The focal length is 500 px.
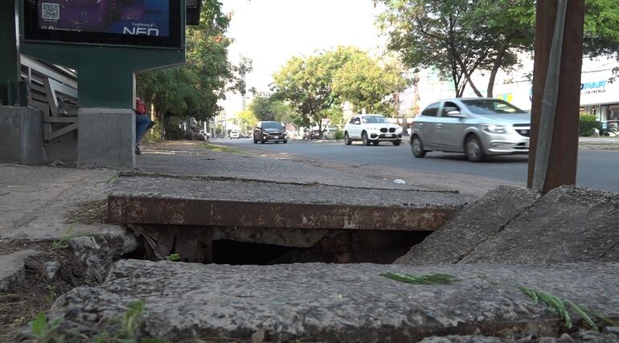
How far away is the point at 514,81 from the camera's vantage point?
4303cm

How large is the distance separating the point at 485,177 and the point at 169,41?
5.35 m

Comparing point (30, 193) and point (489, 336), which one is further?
point (30, 193)

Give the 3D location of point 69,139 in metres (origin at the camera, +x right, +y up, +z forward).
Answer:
(-3.28, 0.44, 6.80)

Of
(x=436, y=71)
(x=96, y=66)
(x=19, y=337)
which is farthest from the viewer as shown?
(x=436, y=71)

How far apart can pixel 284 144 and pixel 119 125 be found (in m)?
21.8

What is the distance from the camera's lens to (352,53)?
4666 centimetres

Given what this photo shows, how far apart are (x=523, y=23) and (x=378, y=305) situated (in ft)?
54.7

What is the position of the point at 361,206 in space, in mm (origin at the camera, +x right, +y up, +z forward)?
(366, -250, 3516)

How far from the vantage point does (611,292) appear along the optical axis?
2.03 m

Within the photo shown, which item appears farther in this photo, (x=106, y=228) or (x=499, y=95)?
(x=499, y=95)

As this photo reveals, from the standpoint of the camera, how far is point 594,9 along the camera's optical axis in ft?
50.3

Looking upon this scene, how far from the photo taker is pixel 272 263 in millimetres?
4223

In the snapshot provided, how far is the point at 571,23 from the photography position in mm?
3586

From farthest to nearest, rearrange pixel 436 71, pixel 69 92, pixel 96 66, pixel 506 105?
1. pixel 436 71
2. pixel 506 105
3. pixel 69 92
4. pixel 96 66

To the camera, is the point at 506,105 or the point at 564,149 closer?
the point at 564,149

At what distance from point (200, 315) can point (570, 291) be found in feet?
4.75

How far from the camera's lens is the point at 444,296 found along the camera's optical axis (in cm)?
186

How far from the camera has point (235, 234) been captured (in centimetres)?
350

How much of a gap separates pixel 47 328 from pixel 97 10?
5560 mm

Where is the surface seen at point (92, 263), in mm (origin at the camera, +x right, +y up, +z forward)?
(-1172, -500, 2693)

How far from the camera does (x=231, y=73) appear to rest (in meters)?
35.6

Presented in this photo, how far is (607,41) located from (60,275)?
19.0 metres
